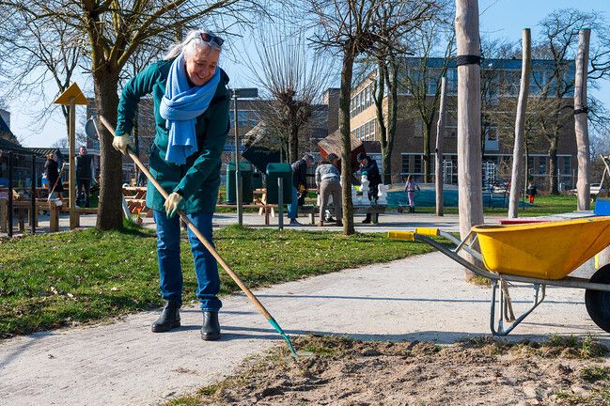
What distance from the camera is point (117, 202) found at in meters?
13.1

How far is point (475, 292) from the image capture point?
7.28m

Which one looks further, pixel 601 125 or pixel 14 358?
pixel 601 125

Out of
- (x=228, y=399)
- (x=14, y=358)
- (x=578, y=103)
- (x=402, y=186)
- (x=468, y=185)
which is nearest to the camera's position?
(x=228, y=399)

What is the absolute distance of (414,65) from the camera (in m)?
47.6

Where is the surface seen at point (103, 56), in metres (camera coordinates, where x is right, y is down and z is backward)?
(-3.59, -2.61, -12.46)

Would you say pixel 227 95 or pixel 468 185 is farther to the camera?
pixel 468 185

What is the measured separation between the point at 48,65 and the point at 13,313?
9905mm

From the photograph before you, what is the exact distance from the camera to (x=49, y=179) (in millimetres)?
21363

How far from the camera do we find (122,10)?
452 inches

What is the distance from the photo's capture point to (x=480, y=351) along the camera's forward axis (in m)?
4.46

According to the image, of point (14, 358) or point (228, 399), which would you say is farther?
point (14, 358)

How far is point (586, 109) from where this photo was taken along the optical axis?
52.5ft

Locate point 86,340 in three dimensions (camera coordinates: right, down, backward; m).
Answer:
(-1.54, 0.97, -4.91)

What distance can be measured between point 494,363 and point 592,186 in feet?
172

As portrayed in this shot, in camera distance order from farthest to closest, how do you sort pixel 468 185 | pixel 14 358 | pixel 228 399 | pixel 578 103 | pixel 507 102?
1. pixel 507 102
2. pixel 578 103
3. pixel 468 185
4. pixel 14 358
5. pixel 228 399

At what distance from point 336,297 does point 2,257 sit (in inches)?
203

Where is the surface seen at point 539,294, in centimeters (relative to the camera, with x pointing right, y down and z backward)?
(246, 96, -737)

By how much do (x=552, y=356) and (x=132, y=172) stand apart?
172ft

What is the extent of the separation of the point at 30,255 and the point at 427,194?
84.3 feet

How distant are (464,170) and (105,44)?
760 cm

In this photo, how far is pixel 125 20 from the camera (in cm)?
1189

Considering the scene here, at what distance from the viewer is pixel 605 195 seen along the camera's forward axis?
31878 millimetres
